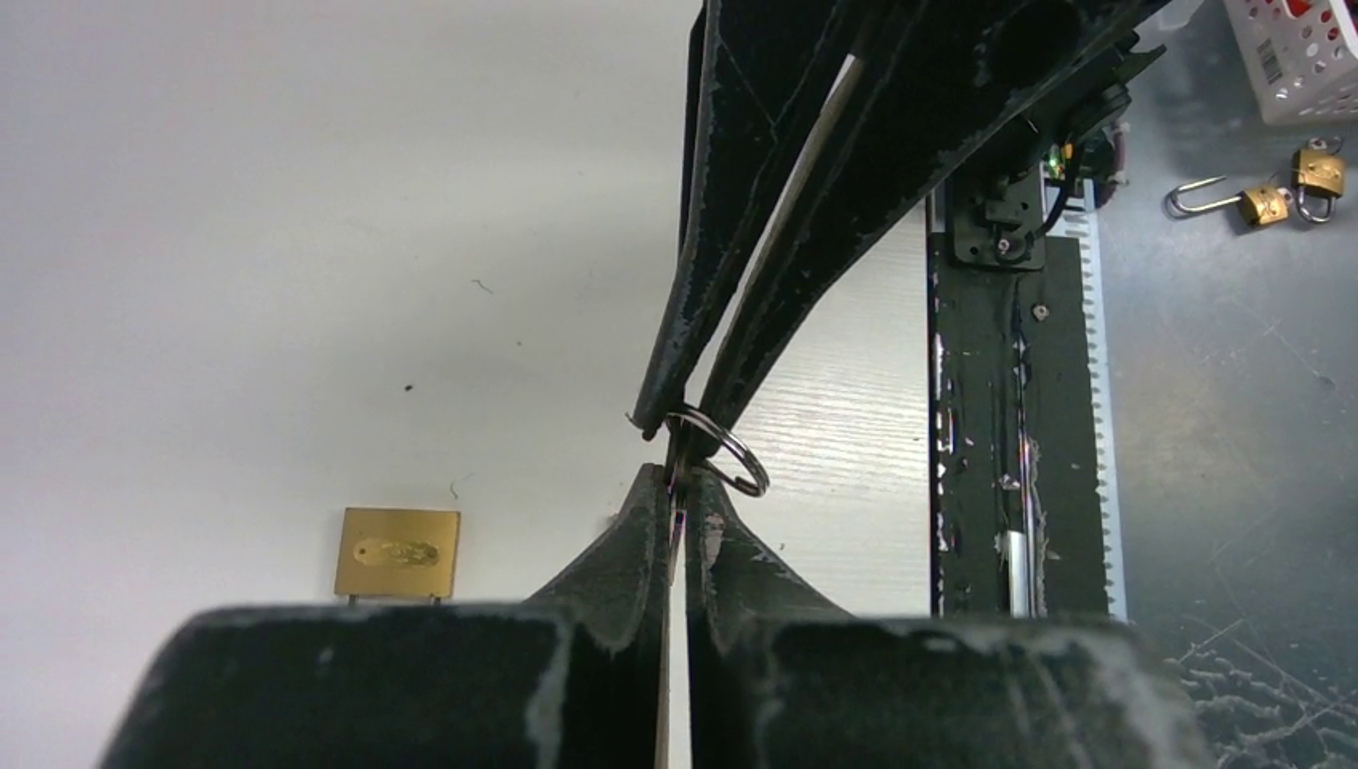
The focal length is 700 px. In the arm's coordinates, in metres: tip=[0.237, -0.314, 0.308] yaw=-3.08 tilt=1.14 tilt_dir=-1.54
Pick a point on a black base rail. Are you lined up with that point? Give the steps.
Black base rail: pixel (1017, 369)
Going straight down, the gripper lands at: (680, 473)
Error right in the image ≈ 0.248 m
Error up in the image ≈ 0.111 m
Image right, in the arm's axes = (cos(yaw), sin(yaw)) = (cos(-3.08), sin(-3.08)) = (-0.998, -0.062)
Image up, in the arm's axes = (-sin(yaw), cos(yaw)) = (0.062, -0.998)
Move = error right × image right + error up × image up = 0.248 × (-0.998, -0.062) + 0.111 × (0.062, -0.998) = (-0.241, -0.126) m
Target = tip + move = (0.237, -0.314) + (-0.241, -0.126) = (-0.004, -0.440) m
Length of the move = √((-0.241)² + (-0.126)²) = 0.272 m
Lined up (within 0.02 m)? 0.272 ≥ 0.02, so no
